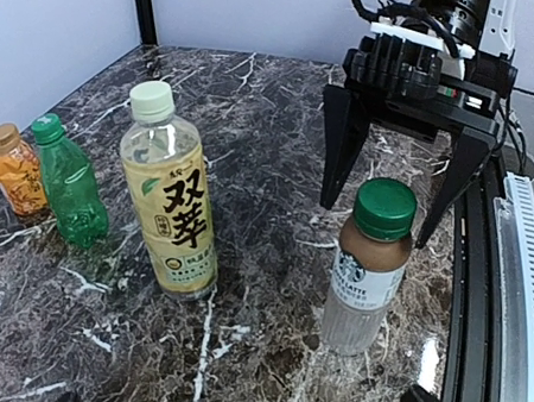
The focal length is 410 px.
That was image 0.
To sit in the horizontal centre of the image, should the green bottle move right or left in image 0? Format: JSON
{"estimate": "right"}
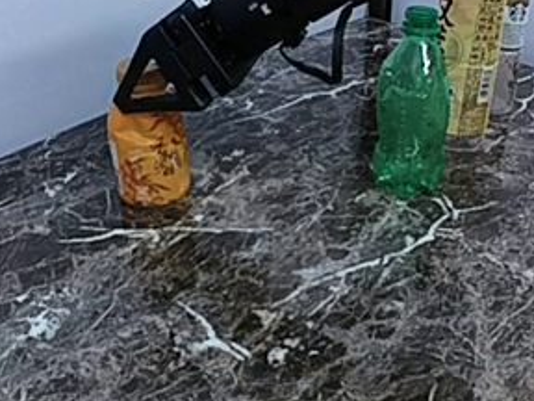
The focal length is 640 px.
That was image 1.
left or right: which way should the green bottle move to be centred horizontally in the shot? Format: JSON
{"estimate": "left"}
